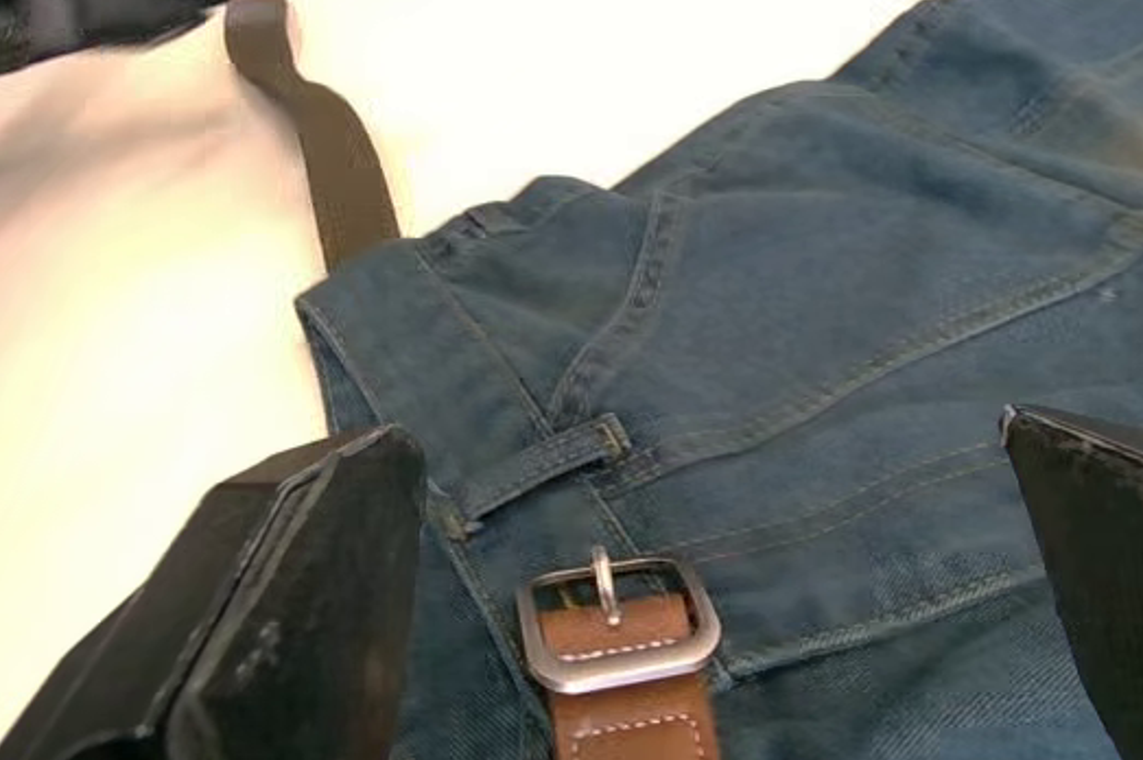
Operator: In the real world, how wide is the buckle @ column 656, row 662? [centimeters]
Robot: 3.8
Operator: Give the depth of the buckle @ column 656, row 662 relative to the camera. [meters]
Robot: 0.163
